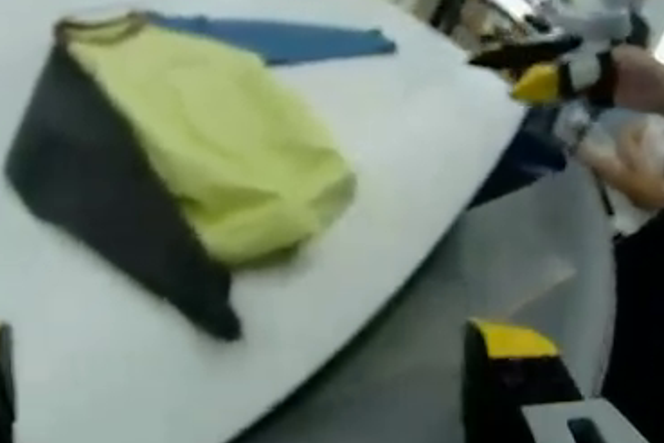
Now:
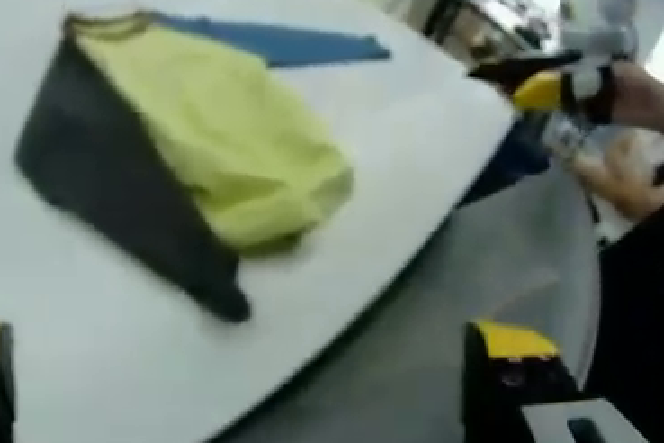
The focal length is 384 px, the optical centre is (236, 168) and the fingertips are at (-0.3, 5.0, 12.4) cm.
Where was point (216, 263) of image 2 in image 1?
[208, 280]
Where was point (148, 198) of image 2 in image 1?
[138, 212]
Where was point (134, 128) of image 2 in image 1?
[125, 138]
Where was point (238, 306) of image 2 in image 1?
[230, 325]
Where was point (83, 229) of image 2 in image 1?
[73, 245]
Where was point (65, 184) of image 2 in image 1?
[55, 198]
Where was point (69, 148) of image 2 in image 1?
[59, 160]
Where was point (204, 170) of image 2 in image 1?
[196, 180]
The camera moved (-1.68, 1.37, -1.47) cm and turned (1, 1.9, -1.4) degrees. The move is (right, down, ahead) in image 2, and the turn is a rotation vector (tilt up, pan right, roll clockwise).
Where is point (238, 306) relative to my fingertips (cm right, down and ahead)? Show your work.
In image 1: (230, 325)
Lens distortion: too large to triangulate
Depth ≈ 25.2 cm
Right of the camera ≈ 0.1 cm
Down from the camera ≈ 9.5 cm
From the fingertips = (right, down, depth) − fingertips = (0.1, 9.5, 25.2) − (-0.3, 5.0, 12.4) = (0.4, 4.5, 12.8) cm
If I closed now, would that point be between the fingertips? no
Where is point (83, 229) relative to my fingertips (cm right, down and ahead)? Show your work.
In image 1: (73, 245)
Lens distortion: too large to triangulate
Depth ≈ 29.1 cm
Right of the camera ≈ -12.4 cm
Down from the camera ≈ 5.0 cm
From the fingertips = (right, down, depth) − fingertips = (-12.4, 5.0, 29.1) − (-0.3, 5.0, 12.4) = (-12.1, 0.0, 16.7) cm
If I closed now, would that point be between the fingertips? no
